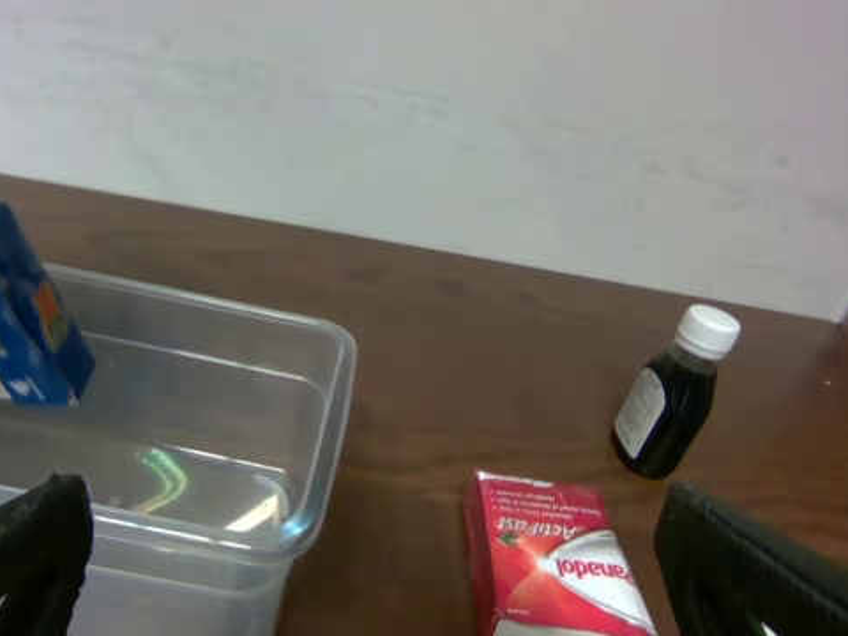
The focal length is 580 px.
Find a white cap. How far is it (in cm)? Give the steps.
Pixel: (709, 327)
Endpoints: (696, 353), (718, 309)
Span in pixels = √((718 - 696)² + (353 - 309)²) = 49 px
Physical span ≈ 2.9 cm
Depth = focal length · physical span / span in pixels = 580 · 2.9 / 49 = 34.3 cm
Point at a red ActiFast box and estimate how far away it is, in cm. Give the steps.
Pixel: (552, 580)
Endpoints: (470, 553), (622, 553)
Span in pixels = 622 - 470 = 152 px
Physical span ≈ 6.9 cm
Depth = focal length · physical span / span in pixels = 580 · 6.9 / 152 = 26.3 cm
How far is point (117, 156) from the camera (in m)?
0.57
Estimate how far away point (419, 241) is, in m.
0.61
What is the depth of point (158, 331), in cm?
27.9
